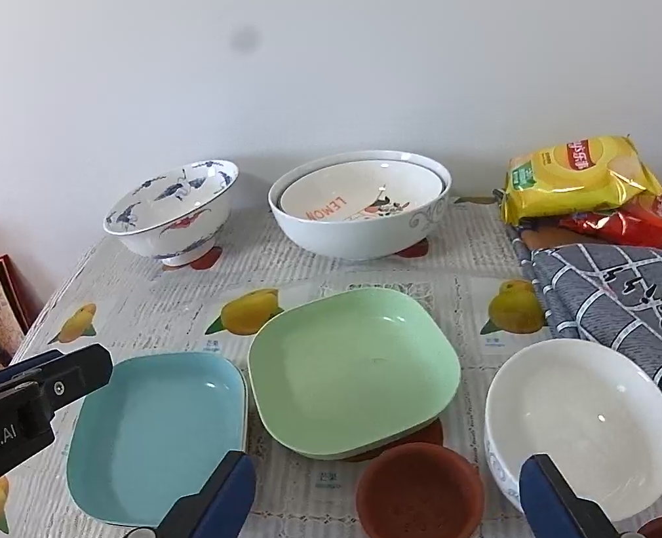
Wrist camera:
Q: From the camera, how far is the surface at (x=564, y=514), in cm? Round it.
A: 7
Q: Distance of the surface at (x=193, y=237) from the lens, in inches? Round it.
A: 17
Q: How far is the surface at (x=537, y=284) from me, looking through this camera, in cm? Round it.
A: 34
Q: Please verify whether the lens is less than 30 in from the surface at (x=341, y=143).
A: Yes.
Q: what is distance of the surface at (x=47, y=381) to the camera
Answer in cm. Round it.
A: 12
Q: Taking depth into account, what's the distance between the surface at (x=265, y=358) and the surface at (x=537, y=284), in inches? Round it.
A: 10
